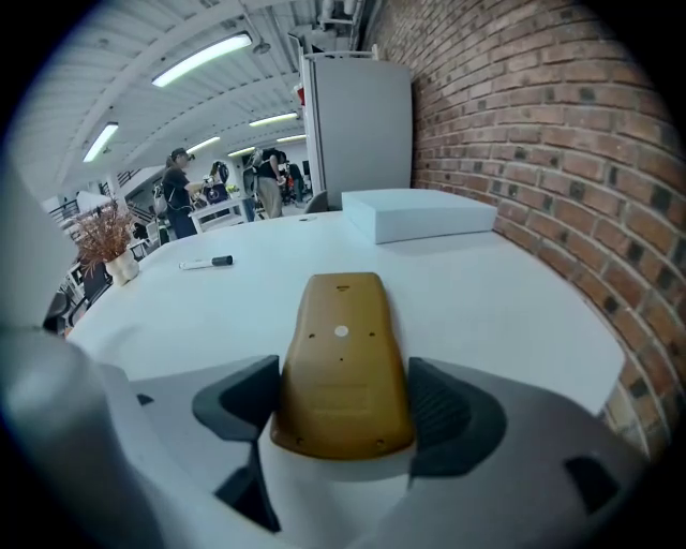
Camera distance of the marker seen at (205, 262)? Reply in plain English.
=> Relative to the camera, the marker seen at (205, 262) sits at a depth of 25.4 cm.
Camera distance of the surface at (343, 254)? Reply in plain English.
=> Relative to the camera, the surface at (343, 254) sits at a depth of 25.2 cm.
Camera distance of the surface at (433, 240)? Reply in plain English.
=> Relative to the camera, the surface at (433, 240) sits at a depth of 27.7 cm.
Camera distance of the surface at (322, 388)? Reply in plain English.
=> Relative to the camera, the surface at (322, 388) sits at a depth of 7.4 cm.
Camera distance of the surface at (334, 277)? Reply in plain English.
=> Relative to the camera, the surface at (334, 277) sits at a depth of 13.6 cm.
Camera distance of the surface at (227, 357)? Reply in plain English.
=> Relative to the camera, the surface at (227, 357) sits at a depth of 11.6 cm.
